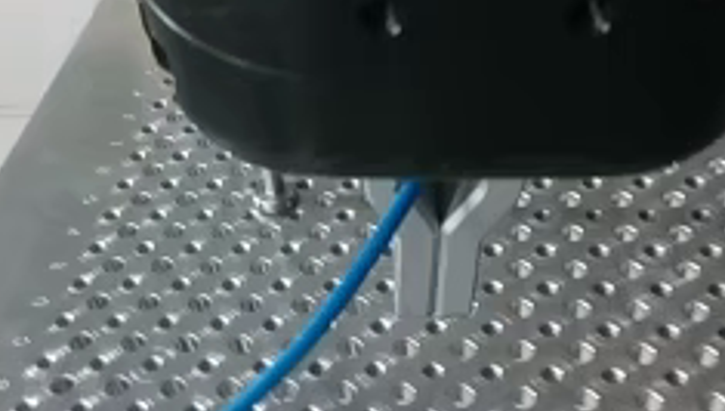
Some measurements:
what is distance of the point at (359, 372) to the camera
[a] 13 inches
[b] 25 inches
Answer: [a]
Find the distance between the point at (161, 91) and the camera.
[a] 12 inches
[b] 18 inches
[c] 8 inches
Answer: [b]
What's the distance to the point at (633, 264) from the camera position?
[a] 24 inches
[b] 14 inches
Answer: [b]
